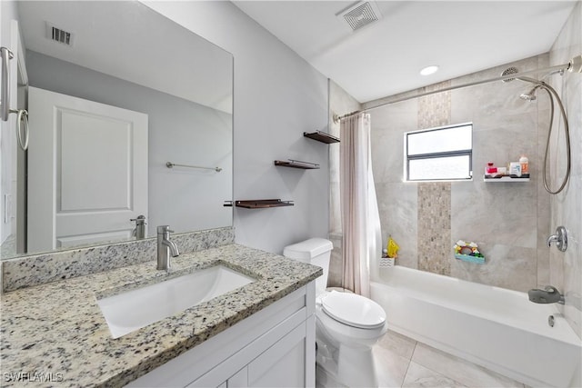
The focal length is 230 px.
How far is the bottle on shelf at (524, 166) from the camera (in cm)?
192.0
